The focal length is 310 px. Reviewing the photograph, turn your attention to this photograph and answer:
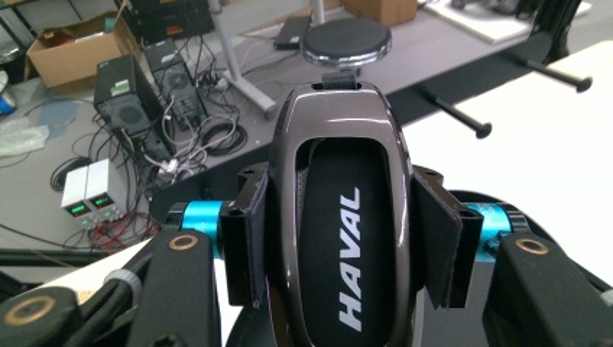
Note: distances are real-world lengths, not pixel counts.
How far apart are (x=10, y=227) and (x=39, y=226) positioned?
133 millimetres

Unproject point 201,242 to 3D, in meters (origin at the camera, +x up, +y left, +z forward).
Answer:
(-0.015, 0.023, 0.068)

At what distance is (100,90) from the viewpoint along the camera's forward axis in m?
1.263

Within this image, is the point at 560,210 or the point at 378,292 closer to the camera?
the point at 378,292

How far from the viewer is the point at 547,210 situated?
32.6cm

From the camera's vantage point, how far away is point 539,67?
0.636 ft

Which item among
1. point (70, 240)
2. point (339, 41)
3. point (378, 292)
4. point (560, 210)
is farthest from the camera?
point (70, 240)

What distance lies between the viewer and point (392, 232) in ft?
0.256

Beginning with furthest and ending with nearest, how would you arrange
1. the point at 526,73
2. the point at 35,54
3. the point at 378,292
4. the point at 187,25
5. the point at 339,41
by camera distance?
the point at 187,25, the point at 35,54, the point at 339,41, the point at 526,73, the point at 378,292

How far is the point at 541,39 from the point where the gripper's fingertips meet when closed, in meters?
0.175

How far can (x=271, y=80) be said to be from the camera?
1.874m

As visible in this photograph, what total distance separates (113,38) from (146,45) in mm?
485

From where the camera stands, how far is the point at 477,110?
1.471 ft

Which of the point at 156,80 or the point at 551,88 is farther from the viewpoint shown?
the point at 156,80

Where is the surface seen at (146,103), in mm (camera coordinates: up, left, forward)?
(298, 678, 1324)

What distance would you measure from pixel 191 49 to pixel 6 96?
3.915 feet

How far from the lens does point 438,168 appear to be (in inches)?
15.02

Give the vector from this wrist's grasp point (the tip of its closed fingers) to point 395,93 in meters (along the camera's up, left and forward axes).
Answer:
(0.051, -0.038, 0.054)

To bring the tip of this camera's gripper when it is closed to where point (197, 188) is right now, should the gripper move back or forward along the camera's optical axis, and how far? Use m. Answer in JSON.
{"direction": "forward", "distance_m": 0.030}

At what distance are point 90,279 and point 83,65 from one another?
6.914 feet

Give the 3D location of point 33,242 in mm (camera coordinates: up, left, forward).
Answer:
(-267, 1064, 1214)

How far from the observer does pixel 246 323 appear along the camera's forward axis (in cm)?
27.5

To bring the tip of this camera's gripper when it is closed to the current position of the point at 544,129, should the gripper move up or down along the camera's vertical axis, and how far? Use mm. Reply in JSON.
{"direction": "up", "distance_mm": 65}

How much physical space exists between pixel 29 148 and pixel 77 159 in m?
0.375

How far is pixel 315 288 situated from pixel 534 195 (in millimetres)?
359

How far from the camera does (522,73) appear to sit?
0.641 ft

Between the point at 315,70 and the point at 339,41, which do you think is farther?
the point at 315,70
